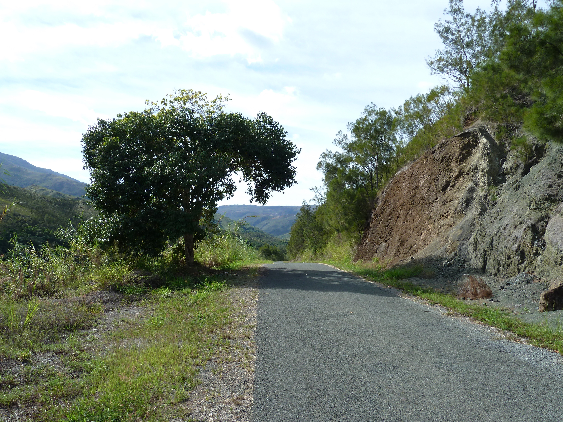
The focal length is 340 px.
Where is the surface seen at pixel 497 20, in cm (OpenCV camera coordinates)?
(1064, -940, 1698)

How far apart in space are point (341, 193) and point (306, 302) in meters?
19.1

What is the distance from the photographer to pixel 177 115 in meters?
11.9

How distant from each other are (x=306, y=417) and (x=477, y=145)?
45.6 feet

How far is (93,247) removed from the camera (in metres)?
10.4

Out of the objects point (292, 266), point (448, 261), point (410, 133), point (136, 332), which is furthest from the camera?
point (410, 133)

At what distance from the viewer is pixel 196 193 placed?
11820 millimetres

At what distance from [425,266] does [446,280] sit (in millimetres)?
1531

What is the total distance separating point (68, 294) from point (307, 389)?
585cm

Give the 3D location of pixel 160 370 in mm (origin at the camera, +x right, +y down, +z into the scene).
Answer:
(-1286, 1693, 3645)

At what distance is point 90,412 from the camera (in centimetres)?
285

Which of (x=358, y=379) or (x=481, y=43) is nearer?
(x=358, y=379)

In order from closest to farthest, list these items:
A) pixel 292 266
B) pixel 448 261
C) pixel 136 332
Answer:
1. pixel 136 332
2. pixel 448 261
3. pixel 292 266

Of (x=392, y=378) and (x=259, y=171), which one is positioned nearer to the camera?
(x=392, y=378)

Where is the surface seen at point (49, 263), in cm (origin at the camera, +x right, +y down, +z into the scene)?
(-541, 124, 802)

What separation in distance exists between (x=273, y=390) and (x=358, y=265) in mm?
16360

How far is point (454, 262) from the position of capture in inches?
408

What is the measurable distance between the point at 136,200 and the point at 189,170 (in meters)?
2.16

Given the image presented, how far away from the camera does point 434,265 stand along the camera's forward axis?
10953 mm

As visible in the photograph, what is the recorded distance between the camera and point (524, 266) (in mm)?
7758

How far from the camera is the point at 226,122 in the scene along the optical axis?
12.2 m

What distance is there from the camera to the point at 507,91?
40.2 feet
